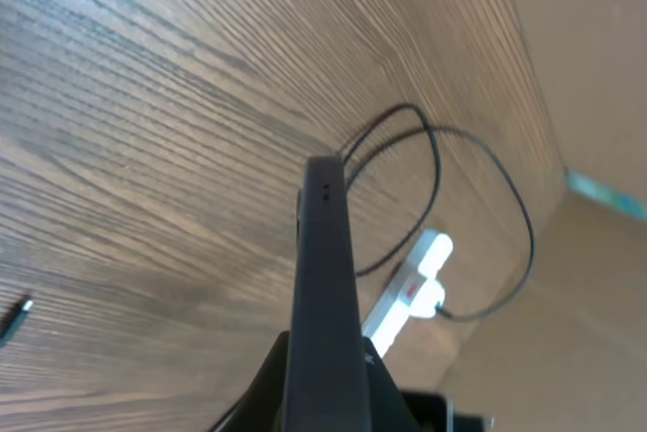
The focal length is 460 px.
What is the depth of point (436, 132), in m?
0.527
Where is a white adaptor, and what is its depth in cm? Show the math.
Position in the image: (412, 297)
Opposite edges: (391, 281), (436, 309)
Span in the image = sqrt((436 - 391)^2 + (309 - 281)^2) = 53 px
Real span ≈ 6.7 cm
Distance from the camera = focal length * real span / span in the image = 460 * 6.7 / 53 = 58.2 cm
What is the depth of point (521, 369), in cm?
85.0
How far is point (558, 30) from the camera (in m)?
0.513
